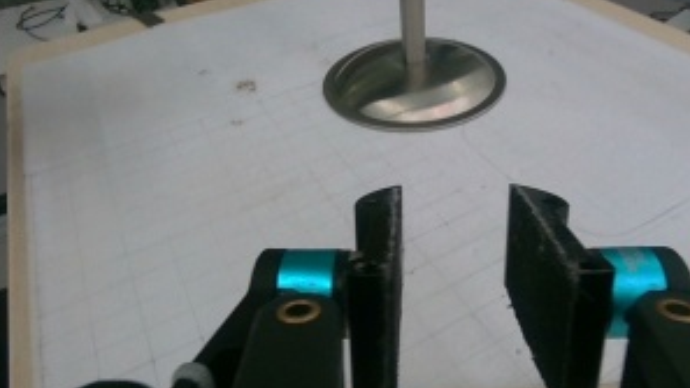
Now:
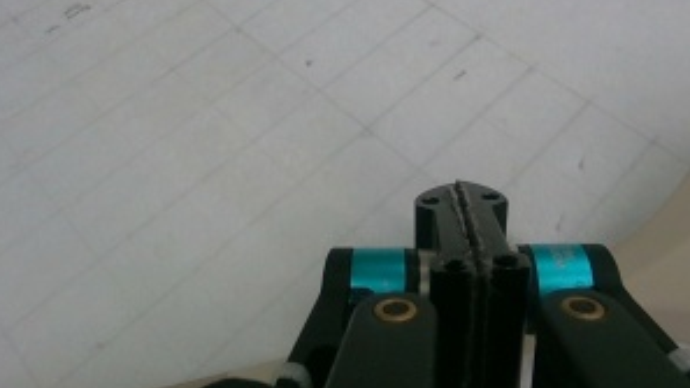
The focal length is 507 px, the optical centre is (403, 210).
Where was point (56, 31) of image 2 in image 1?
hidden
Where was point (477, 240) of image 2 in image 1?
on the gripper
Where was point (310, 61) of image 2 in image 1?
[518, 350]
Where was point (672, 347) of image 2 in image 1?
on the gripper
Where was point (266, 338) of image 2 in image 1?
out of view
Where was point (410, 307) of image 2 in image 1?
on the gripper
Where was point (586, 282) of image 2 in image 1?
on the gripper
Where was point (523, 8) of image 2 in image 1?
hidden
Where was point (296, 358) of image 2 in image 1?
on the gripper
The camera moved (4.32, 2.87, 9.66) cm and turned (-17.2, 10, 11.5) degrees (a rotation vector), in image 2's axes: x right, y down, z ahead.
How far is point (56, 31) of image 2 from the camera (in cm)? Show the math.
In image 1: hidden, so can't triangulate
Estimated depth ≈ 16.0 cm
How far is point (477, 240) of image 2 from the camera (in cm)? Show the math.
In image 1: it moves with the camera, so can't triangulate
Estimated depth ≈ 8.0 cm
